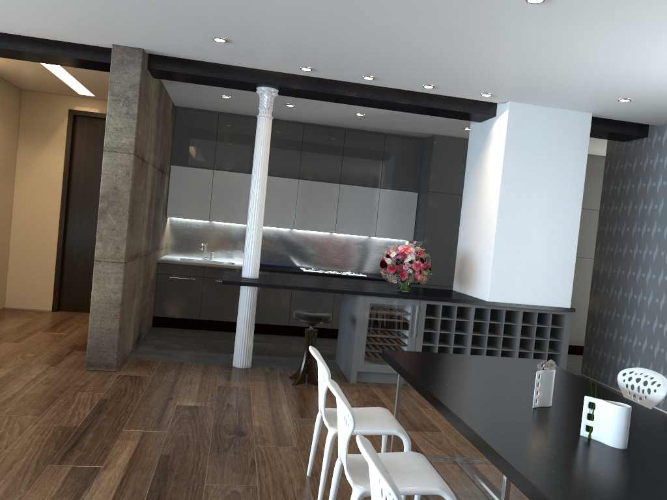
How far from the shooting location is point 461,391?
306 cm

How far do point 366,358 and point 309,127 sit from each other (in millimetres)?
3781

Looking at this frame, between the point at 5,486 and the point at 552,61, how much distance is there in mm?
4634

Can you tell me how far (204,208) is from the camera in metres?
8.06

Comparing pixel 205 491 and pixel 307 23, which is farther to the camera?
pixel 307 23

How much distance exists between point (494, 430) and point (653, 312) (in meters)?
4.57

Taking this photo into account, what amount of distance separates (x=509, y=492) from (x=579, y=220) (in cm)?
438

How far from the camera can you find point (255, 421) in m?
4.42

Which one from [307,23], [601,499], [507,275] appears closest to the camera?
[601,499]

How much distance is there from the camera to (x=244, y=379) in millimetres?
5571

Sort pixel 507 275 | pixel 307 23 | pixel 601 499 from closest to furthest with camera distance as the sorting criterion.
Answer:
pixel 601 499
pixel 307 23
pixel 507 275

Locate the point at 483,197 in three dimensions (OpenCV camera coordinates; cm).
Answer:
(164, -57, 630)

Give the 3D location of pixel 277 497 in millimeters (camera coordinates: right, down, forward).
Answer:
(-311, 1384, 3225)

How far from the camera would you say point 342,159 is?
837 centimetres

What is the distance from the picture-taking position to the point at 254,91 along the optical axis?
20.1 ft

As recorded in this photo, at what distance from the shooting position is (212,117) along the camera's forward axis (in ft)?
26.3

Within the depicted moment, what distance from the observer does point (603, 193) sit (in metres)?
7.18

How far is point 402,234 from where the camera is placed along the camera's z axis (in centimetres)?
854

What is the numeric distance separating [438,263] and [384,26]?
4.62 meters

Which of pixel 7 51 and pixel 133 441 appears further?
pixel 7 51

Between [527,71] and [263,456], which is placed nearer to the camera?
[263,456]

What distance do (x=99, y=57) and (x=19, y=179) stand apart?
10.7 ft

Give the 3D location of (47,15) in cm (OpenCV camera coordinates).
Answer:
(-229, -187, 462)
